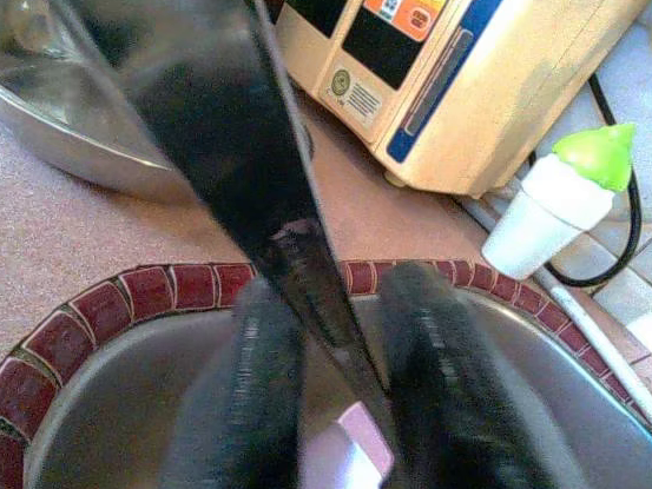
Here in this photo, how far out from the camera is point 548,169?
0.983 ft

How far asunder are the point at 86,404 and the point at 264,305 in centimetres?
10.3

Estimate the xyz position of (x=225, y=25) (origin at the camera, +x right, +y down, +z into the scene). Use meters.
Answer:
(-0.010, -0.022, 0.046)

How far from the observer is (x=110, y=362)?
0.506 ft

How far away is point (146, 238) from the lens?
0.191 metres

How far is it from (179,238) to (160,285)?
32 millimetres

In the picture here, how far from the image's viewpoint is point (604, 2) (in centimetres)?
29.3

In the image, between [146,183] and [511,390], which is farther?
[146,183]

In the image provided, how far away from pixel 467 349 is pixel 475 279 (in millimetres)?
261

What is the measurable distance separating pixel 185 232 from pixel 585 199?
23.5 cm

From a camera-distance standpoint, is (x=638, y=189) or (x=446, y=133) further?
(x=638, y=189)

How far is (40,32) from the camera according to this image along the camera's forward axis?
23.3cm

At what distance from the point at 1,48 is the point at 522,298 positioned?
0.333 metres

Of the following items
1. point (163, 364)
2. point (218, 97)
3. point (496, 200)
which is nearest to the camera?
point (218, 97)

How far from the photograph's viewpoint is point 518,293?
12.81 inches

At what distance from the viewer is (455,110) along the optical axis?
0.295 meters

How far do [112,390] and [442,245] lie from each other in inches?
9.15

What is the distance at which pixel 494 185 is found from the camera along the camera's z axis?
1.306 feet

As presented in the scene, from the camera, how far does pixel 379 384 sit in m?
0.085

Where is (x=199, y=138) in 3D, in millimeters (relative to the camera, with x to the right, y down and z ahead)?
(-14, -11, 51)

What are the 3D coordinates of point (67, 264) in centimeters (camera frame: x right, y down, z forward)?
(-9.1, 0.7, 16.2)

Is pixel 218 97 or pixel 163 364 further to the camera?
pixel 163 364

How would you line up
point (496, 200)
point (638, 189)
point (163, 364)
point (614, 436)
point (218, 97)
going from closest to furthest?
point (218, 97)
point (163, 364)
point (614, 436)
point (638, 189)
point (496, 200)
